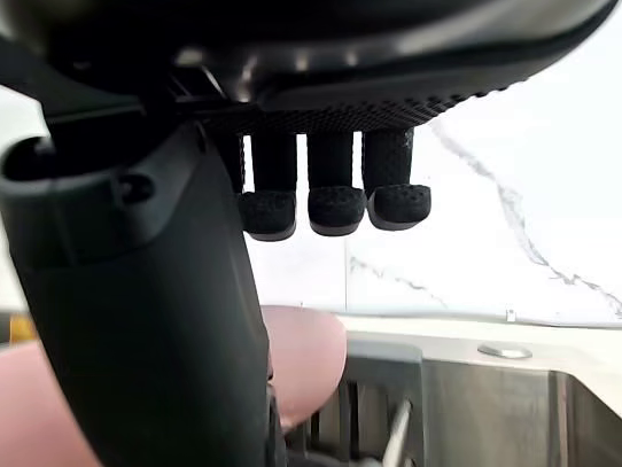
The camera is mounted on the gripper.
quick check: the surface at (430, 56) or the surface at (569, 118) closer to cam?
the surface at (430, 56)
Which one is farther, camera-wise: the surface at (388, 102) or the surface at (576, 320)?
the surface at (576, 320)
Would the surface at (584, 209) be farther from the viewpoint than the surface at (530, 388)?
yes
